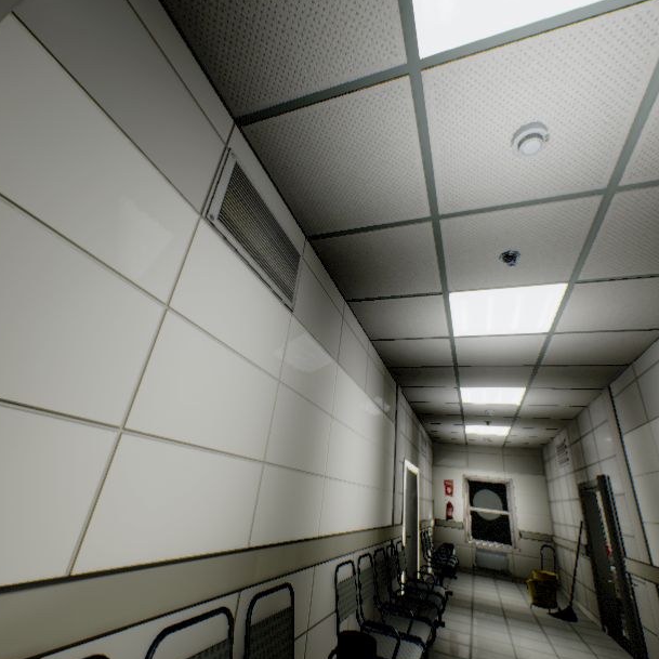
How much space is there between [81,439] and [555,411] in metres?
7.28

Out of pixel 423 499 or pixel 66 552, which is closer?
pixel 66 552

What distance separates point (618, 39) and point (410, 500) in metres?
6.86

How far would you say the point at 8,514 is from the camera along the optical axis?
0.93 meters

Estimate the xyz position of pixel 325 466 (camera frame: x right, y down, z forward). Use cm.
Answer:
(-4, 115, 292)

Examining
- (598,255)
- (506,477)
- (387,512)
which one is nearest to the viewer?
(598,255)

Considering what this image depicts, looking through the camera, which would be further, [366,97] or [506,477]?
[506,477]

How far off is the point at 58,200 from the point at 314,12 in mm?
1269

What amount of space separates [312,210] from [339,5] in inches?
46.6

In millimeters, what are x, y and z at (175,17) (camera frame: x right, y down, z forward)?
(-681, -1381, 1509)

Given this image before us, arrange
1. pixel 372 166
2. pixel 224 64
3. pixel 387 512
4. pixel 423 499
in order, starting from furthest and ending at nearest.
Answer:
pixel 423 499
pixel 387 512
pixel 372 166
pixel 224 64

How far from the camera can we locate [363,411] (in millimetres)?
4033

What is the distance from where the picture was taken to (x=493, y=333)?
3.87 m

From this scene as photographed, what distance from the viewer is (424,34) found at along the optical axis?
1458mm

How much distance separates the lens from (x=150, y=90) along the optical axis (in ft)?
4.63

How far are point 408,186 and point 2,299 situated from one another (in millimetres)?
2044

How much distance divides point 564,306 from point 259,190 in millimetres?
2934

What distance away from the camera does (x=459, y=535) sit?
982cm

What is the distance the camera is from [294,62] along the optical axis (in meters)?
1.62

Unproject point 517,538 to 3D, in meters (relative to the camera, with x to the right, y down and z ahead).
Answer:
(5.02, 5.55, 9.32)

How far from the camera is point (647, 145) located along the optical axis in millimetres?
1776

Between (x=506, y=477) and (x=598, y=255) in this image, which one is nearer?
(x=598, y=255)

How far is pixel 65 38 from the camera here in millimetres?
1105
